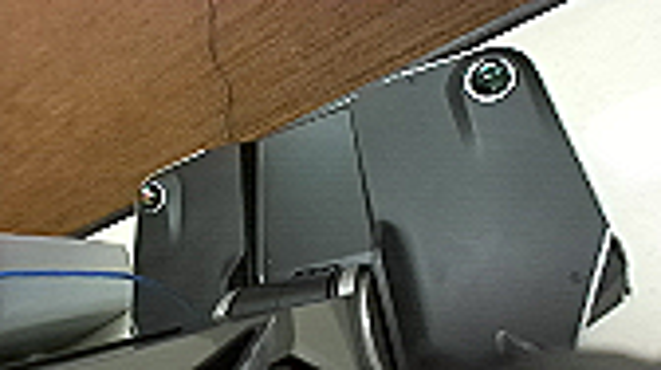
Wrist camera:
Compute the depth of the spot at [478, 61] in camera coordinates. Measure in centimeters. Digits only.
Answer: 42.7
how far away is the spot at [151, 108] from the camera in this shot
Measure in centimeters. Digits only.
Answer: 99.2
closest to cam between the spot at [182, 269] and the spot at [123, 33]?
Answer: spot at [182, 269]
